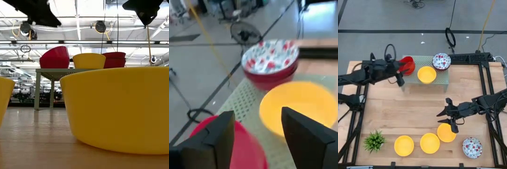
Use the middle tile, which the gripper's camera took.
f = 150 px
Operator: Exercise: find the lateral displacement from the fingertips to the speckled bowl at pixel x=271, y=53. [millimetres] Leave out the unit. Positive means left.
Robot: -56
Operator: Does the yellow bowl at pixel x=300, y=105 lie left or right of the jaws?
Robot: right
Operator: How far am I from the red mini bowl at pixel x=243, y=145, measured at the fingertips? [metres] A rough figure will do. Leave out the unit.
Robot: 0.10
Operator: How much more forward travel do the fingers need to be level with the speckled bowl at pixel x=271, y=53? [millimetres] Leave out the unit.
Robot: 256
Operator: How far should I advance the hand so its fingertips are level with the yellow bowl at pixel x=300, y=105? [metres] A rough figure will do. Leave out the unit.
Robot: 0.16
